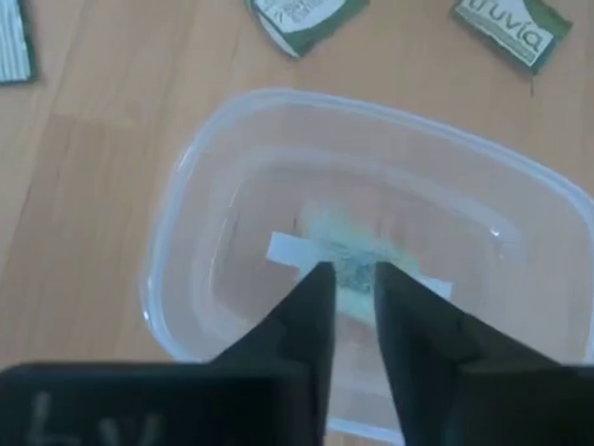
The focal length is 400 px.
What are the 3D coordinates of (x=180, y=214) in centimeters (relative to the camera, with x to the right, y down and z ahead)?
(-4.7, -0.3, 16.2)

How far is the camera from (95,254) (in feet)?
0.517

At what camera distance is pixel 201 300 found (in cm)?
15.8

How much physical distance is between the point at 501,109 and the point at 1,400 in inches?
8.05

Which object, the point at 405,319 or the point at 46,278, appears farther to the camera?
the point at 46,278

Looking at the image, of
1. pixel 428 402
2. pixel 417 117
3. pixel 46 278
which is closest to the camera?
pixel 428 402

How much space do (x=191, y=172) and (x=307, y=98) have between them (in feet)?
0.195

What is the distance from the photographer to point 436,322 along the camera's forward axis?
70 mm

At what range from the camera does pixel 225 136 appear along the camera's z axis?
16.9 cm

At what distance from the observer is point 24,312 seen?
15.2 centimetres

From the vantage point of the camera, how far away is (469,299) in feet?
0.548

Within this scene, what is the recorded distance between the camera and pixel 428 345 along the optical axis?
2.64 inches

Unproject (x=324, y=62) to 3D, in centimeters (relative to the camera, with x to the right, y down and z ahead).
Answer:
(1.3, -7.2, 17.9)

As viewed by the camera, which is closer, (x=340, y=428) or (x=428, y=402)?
(x=428, y=402)

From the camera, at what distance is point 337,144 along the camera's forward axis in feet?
0.566

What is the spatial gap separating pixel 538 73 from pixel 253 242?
15.9 centimetres

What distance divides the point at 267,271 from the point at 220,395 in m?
0.127

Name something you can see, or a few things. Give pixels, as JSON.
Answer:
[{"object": "clear bin", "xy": [224, 136]}, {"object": "packet", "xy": [347, 263]}]
